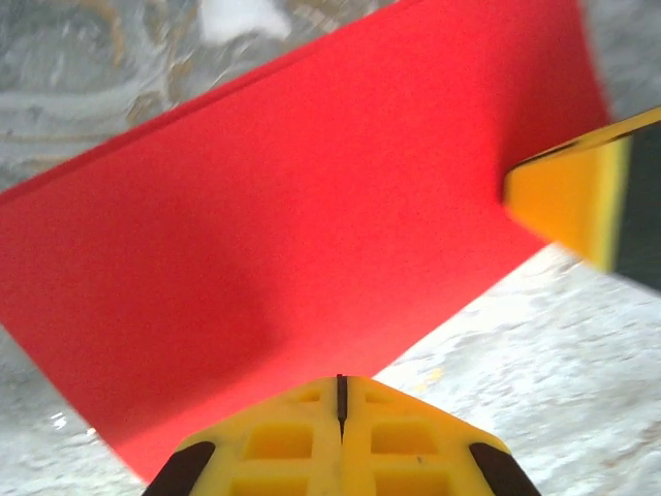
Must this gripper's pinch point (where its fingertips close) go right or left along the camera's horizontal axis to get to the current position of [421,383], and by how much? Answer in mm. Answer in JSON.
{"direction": "right", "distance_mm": 29}

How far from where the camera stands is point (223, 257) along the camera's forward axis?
0.353 ft

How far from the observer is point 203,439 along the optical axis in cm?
6.5

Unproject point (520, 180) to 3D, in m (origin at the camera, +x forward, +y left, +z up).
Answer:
(0.128, -0.059, 0.022)

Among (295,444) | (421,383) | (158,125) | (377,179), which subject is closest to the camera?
(295,444)

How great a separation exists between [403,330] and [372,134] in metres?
0.063

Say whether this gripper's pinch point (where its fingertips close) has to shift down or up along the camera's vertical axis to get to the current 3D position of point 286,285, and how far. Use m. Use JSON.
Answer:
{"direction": "up", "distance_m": 0.024}

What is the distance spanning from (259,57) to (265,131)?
18 mm

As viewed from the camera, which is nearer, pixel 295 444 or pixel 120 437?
pixel 295 444

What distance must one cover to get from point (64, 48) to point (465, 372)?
15.2 cm

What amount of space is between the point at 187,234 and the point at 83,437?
2.34 inches

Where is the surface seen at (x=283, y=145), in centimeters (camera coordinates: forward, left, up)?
(10.8, 1.4, 2.8)

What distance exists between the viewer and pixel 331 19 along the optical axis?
0.349 feet

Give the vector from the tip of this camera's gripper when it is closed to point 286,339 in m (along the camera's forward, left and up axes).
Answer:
(0.026, 0.016, 0.008)

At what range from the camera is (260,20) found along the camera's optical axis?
100 millimetres

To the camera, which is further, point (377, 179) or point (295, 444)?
point (377, 179)

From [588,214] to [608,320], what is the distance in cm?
9.5

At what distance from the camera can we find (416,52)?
0.117 m

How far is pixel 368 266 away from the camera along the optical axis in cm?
12.4

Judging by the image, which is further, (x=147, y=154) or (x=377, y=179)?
(x=377, y=179)

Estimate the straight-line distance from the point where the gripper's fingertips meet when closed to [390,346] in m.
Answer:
0.044

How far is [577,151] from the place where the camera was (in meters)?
0.109

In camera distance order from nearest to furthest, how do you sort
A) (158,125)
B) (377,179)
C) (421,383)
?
(158,125)
(377,179)
(421,383)

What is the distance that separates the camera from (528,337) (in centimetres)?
15.8

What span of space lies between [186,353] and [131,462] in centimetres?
3.4

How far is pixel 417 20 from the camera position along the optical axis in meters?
0.115

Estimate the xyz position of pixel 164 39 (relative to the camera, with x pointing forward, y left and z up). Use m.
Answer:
(0.093, 0.040, 0.049)
